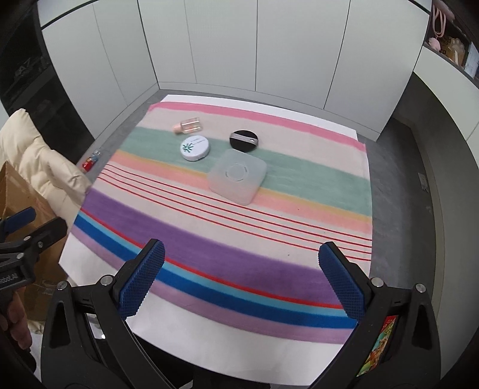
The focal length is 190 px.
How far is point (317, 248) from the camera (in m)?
0.246
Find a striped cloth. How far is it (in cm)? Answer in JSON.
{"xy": [243, 268], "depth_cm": 23.6}
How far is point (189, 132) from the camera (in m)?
0.371
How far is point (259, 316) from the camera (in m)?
0.201
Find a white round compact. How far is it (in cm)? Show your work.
Location: (195, 147)
Edges: (181, 154), (208, 141)
Apparent span = √((208 - 181)² + (154 - 141)²) = 30 px
Physical span ≈ 5.6 cm
Depth = focal length × physical span / apparent span = 190 × 5.6 / 30 = 35.5 cm
